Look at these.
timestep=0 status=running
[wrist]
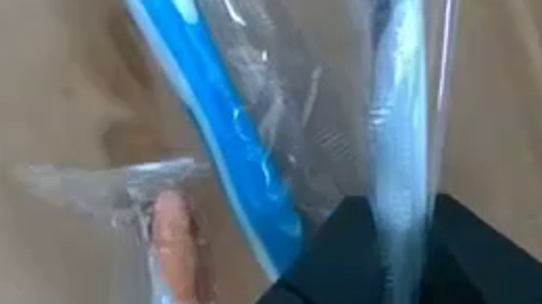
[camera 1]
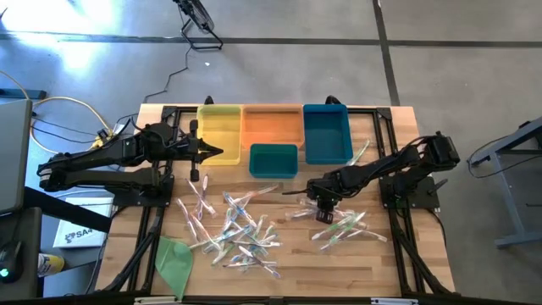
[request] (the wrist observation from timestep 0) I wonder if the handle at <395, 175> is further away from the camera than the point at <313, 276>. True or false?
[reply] True
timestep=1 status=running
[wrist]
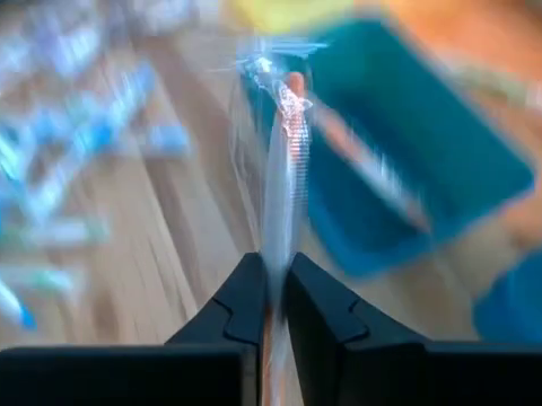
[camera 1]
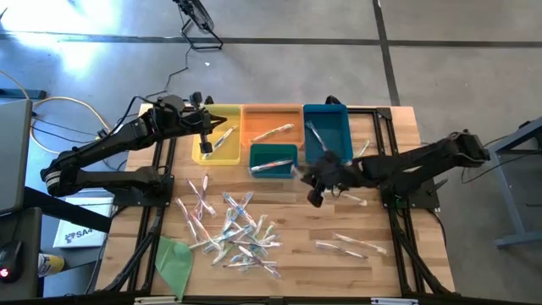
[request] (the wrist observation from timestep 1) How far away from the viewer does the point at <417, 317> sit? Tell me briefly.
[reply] Estimated at 25.3 centimetres.
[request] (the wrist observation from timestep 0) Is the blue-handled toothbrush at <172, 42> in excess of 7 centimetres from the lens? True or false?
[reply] True
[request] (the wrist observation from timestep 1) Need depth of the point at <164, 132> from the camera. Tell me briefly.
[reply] Its depth is about 33.4 centimetres.
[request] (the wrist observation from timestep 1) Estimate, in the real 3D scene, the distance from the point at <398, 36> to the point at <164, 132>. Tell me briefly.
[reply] roughly 21.2 centimetres
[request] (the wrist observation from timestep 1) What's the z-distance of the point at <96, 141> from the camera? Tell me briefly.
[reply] The point at <96, 141> sits about 32.0 centimetres away.
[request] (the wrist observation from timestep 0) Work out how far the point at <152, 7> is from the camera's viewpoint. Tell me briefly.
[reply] Maybe 10.7 centimetres.
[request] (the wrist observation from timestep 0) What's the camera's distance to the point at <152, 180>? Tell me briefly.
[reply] Close to 12.0 centimetres.
